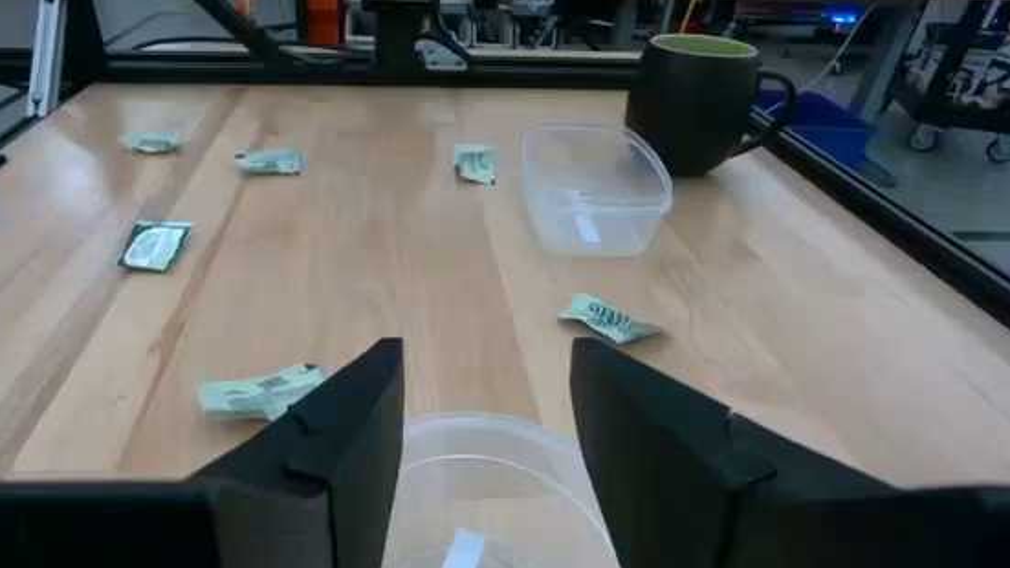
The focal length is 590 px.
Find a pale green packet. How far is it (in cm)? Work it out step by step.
Pixel: (591, 310)
Edges: (570, 304), (644, 336)
Apparent span = sqrt((644 - 570)^2 + (336 - 304)^2) = 81 px
Physical span: about 4.5 cm
Distance = focal length * physical span / apparent span = 590 * 4.5 / 81 = 32.8 cm
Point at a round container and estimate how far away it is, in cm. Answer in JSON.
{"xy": [495, 484], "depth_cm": 24.9}
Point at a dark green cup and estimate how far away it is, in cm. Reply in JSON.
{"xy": [701, 74], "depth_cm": 46.1}
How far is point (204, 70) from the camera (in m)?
0.682
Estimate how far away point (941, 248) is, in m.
0.401
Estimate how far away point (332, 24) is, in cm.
235.4
